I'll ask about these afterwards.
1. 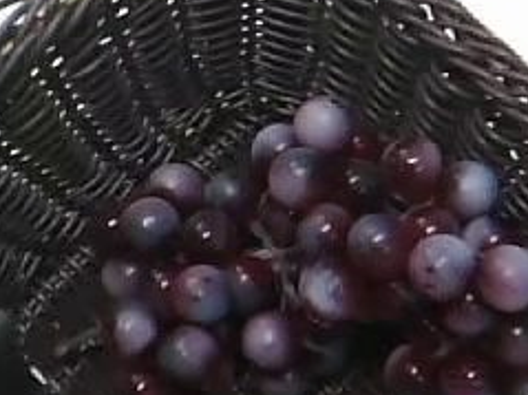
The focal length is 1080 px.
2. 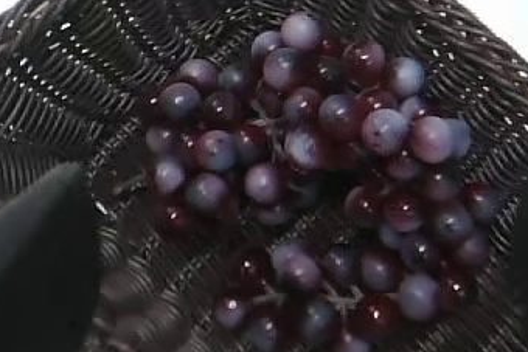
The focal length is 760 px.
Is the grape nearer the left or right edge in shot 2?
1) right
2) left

1

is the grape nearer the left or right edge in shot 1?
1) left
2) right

2

